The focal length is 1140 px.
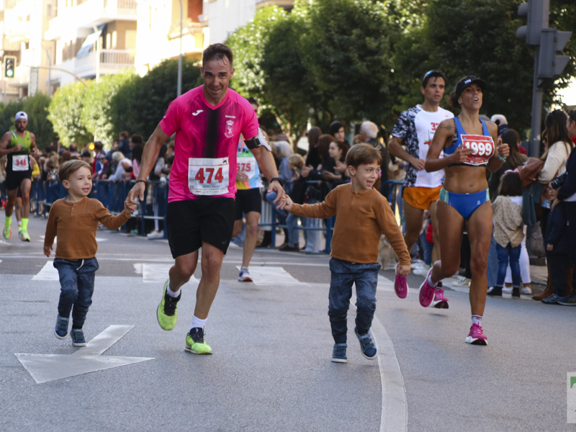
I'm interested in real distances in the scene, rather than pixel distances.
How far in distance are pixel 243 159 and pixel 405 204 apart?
9.09 ft

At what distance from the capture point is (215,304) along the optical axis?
403 inches

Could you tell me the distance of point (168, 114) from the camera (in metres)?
7.34

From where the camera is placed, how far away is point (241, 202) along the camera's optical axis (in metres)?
12.2

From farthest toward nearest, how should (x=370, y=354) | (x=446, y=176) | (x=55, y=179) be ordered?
(x=55, y=179) > (x=446, y=176) > (x=370, y=354)

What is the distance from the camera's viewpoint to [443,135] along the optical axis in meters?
8.74

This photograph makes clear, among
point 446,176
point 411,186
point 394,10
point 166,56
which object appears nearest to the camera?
point 446,176

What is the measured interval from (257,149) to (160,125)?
2.25 feet

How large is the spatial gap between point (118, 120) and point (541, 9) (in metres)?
44.6

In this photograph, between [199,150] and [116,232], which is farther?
[116,232]

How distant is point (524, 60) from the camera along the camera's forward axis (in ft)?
89.4

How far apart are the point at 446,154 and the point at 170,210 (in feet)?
8.25

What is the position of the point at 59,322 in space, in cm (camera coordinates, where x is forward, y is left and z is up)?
(745, 149, -70)

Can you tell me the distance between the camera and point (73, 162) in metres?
7.55

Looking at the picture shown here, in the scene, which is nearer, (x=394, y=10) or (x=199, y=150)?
(x=199, y=150)

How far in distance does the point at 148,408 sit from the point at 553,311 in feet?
20.2

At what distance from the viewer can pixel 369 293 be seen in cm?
714

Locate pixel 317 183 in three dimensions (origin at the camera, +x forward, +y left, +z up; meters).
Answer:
(17.36, -0.44, 0.49)

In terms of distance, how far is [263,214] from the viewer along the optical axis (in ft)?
63.0

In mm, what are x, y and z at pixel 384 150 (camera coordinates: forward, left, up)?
(16141, -1359, 932)

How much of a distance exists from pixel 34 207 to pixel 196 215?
2704 centimetres

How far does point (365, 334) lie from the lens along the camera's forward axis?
23.8 feet

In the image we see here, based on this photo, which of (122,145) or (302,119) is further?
(302,119)
